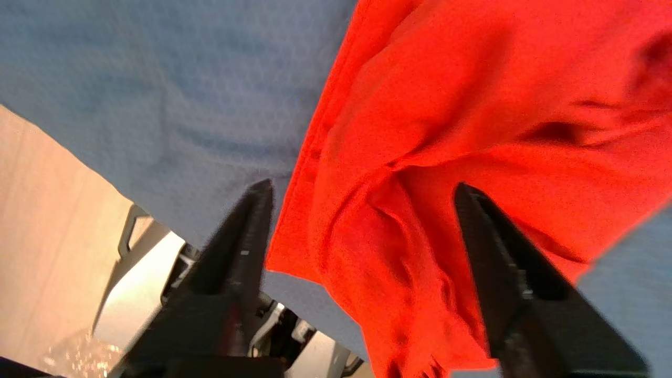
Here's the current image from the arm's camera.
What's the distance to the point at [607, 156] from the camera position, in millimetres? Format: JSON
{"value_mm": 153}
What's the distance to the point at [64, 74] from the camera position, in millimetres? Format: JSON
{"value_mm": 213}
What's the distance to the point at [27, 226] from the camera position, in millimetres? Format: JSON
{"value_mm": 1055}
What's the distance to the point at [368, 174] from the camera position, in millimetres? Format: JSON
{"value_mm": 166}
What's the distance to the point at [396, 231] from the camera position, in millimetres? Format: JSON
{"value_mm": 182}
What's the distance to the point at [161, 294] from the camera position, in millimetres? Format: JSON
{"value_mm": 732}
